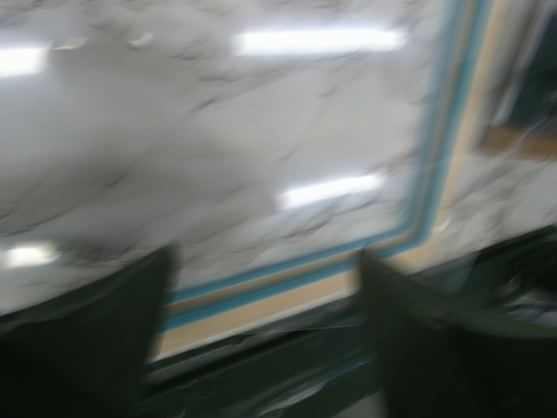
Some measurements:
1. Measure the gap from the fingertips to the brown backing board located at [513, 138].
About 0.259 metres.
